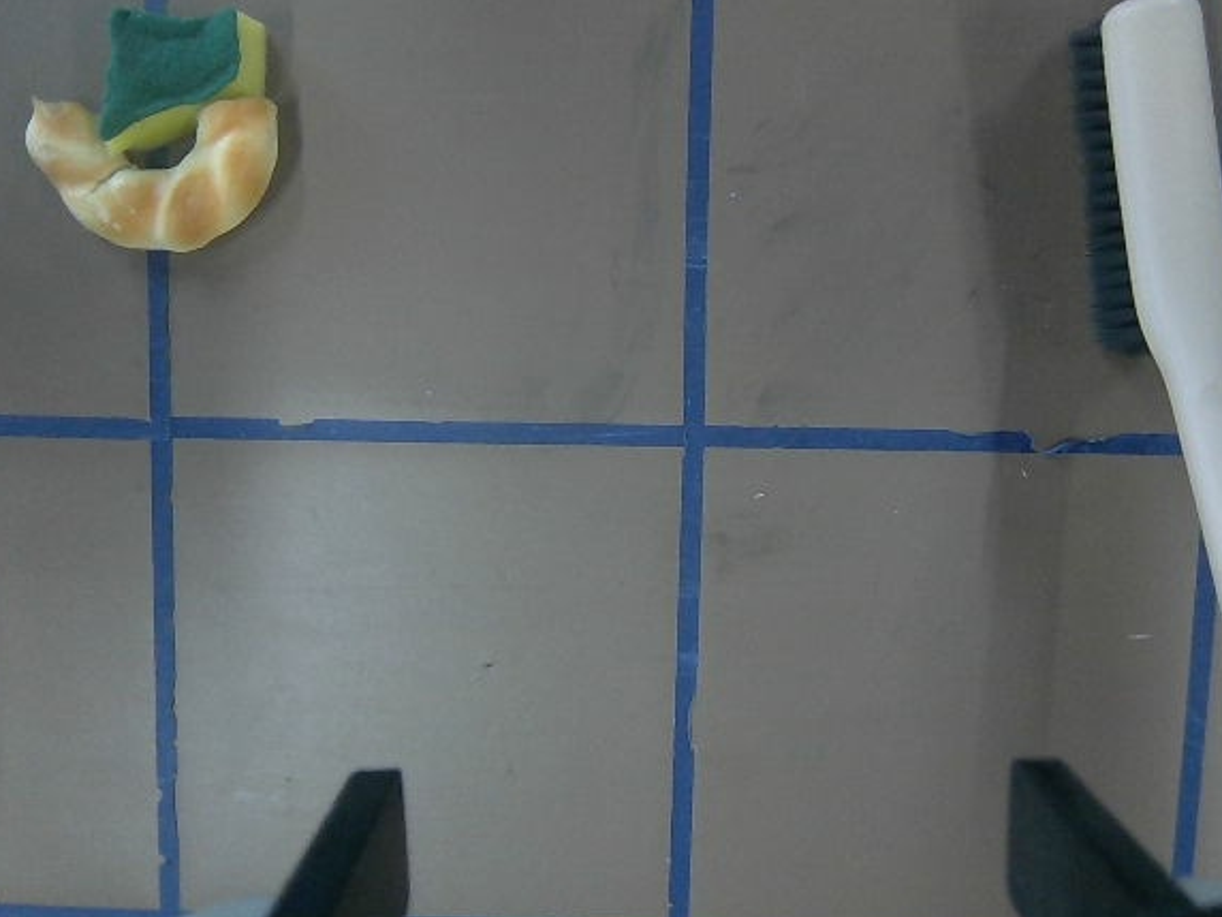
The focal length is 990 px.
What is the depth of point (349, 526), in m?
0.460
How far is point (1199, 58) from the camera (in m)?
0.387
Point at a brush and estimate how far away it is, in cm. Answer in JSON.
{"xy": [1191, 323], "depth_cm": 39.2}
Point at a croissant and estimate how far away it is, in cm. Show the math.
Location: (165, 180)
Edges: (48, 175), (272, 175)
Apparent span = 272 - 48 = 224 px
Actual span ~ 9.0 cm
Distance from the camera = focal length * actual span / apparent span = 990 * 9.0 / 224 = 39.8 cm
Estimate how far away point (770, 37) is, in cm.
43.7
